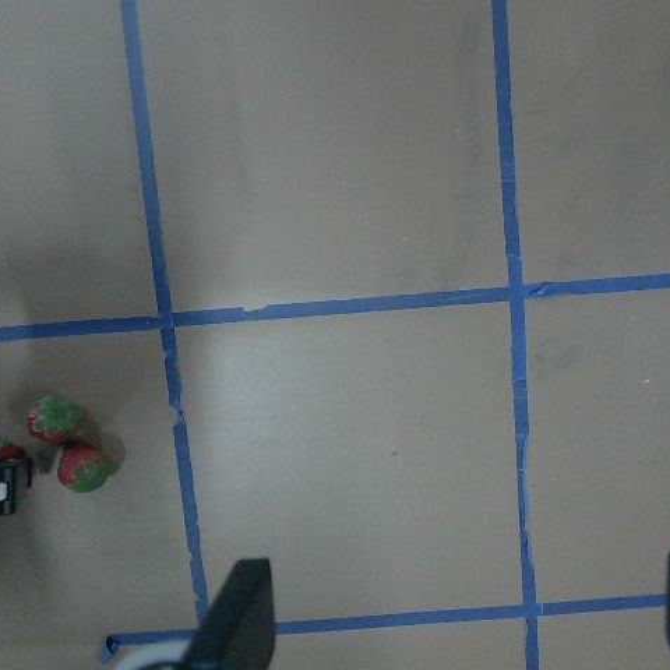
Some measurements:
quick check: the strawberries located at (57, 418) left or right of the tool tip
Answer: Left.
distance from camera to the strawberries located at (57, 418), in metres?
Answer: 0.438 m.
